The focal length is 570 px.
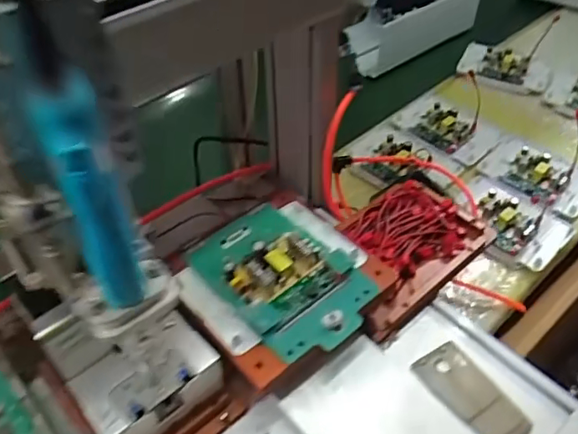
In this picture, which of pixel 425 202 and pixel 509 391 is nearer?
pixel 509 391

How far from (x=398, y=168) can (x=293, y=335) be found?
491 millimetres

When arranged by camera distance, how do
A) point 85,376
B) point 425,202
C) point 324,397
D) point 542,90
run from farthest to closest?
point 542,90, point 425,202, point 324,397, point 85,376

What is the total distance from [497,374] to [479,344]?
1.60 inches

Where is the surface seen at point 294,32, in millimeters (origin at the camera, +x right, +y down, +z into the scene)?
(5, -179, 551)

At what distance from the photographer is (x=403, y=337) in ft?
2.054

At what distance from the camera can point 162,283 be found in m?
0.414

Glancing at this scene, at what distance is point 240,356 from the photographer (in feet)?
1.812

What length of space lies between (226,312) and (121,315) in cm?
19.6

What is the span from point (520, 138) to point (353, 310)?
613 millimetres

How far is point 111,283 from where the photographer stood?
1.254 feet

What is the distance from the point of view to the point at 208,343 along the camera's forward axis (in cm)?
54.6

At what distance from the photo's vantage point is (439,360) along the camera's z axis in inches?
23.96

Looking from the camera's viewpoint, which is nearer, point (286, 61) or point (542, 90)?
point (286, 61)

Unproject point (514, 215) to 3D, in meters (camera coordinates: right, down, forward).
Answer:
(0.351, -0.002, 0.884)

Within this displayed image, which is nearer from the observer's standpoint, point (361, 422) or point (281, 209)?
point (361, 422)

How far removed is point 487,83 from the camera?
3.509 feet

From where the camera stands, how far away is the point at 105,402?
511 mm

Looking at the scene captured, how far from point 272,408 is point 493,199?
52.7 centimetres

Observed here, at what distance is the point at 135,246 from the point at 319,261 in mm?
230

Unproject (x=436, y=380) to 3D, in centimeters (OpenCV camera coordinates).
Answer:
(15.4, 17.1, 59.4)

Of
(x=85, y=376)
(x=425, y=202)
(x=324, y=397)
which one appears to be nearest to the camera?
(x=85, y=376)

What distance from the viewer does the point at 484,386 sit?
588mm
